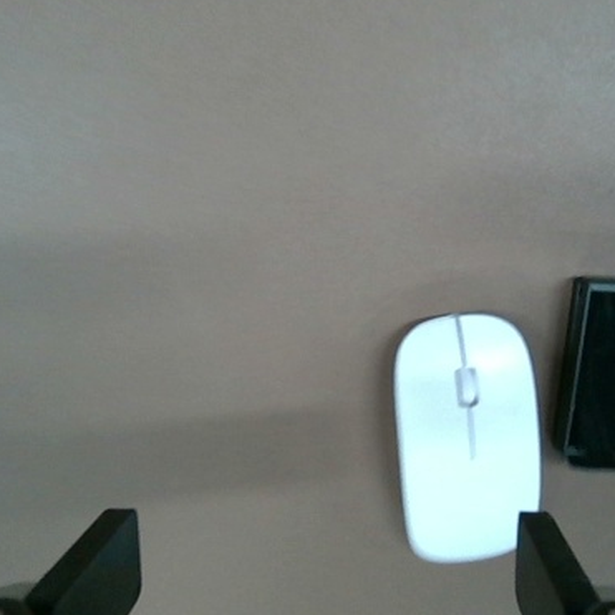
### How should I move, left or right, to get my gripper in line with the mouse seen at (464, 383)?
right

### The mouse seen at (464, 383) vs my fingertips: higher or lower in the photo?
higher

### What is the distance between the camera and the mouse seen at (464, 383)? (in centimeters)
26.5

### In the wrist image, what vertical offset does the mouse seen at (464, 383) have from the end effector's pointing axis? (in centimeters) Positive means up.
+2.0

